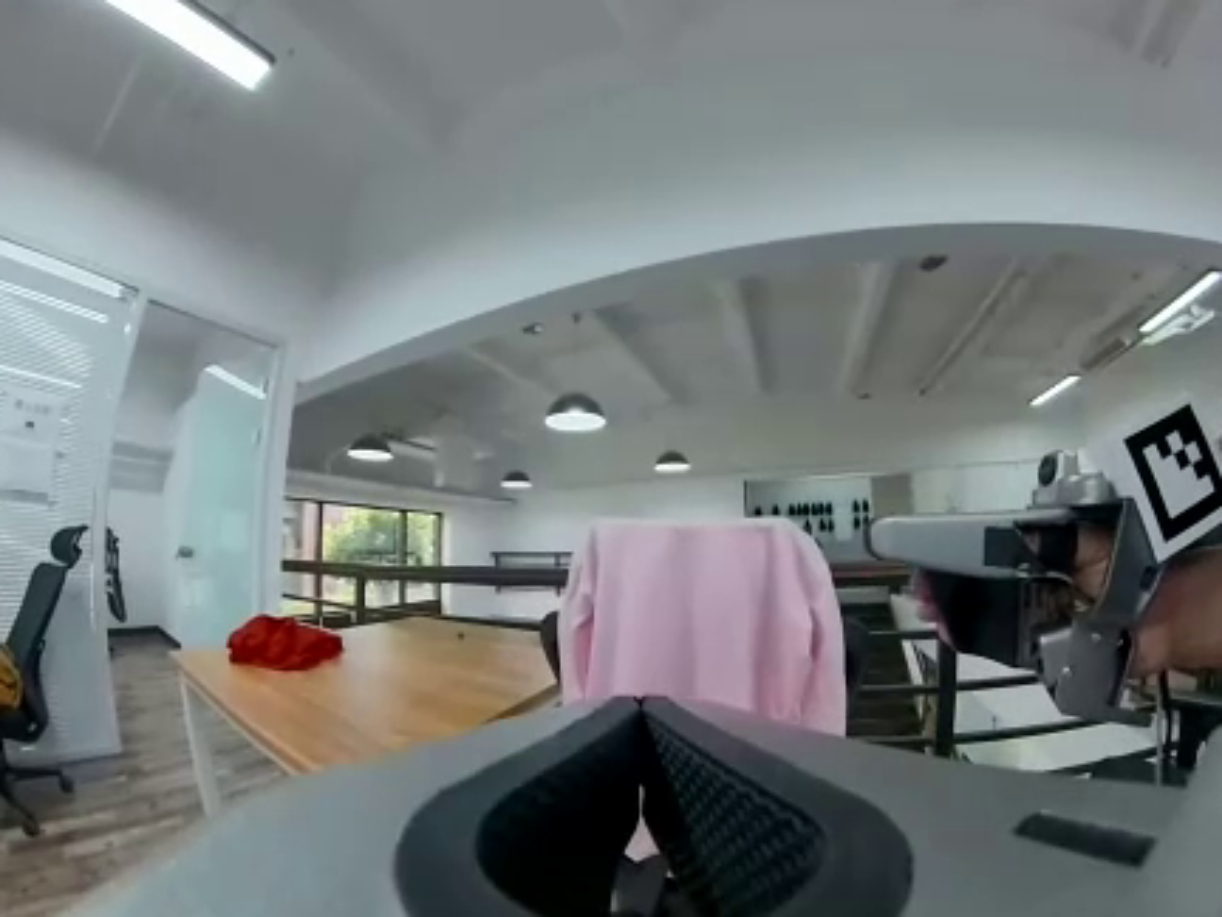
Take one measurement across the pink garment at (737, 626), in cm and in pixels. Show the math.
Real size ≈ 38.2 cm
Edges: (558, 626), (841, 626)
Apparent size = 841 - 558 = 283 px
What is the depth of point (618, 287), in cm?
177.2
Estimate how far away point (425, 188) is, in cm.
232.6
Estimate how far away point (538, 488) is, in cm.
760.2
